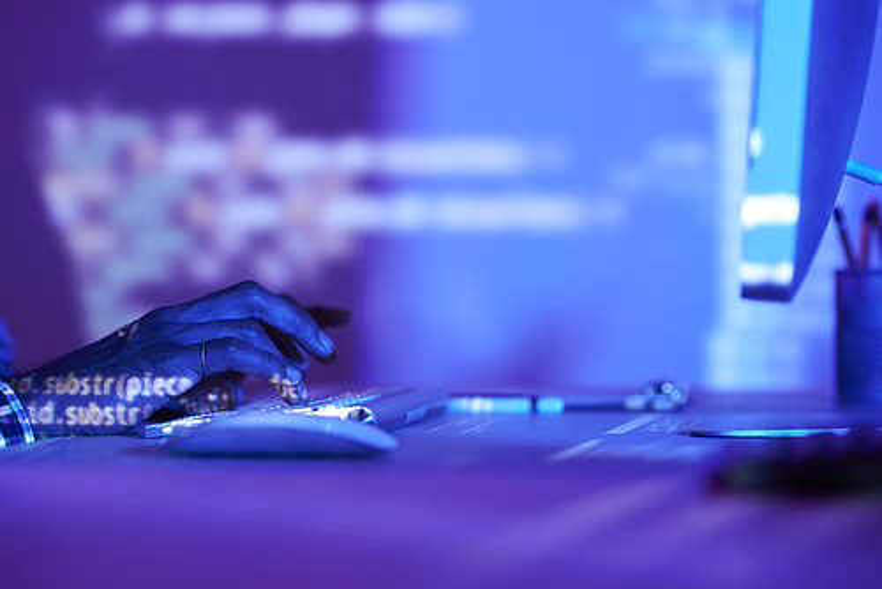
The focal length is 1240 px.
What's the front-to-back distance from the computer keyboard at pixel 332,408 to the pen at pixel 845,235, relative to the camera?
21.1 cm

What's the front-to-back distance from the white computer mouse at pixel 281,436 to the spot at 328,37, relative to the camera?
59.6 cm

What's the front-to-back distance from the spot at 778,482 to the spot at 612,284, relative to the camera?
60.0 cm

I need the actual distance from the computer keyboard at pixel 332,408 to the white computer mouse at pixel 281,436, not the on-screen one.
10.9 cm

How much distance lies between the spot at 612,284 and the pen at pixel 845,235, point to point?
25.7 cm

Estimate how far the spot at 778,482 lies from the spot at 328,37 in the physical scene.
77.3 cm

